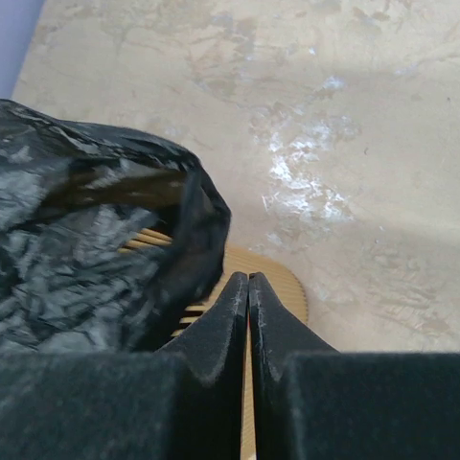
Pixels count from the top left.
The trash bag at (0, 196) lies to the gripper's left.
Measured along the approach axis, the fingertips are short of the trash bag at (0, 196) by 23 mm.
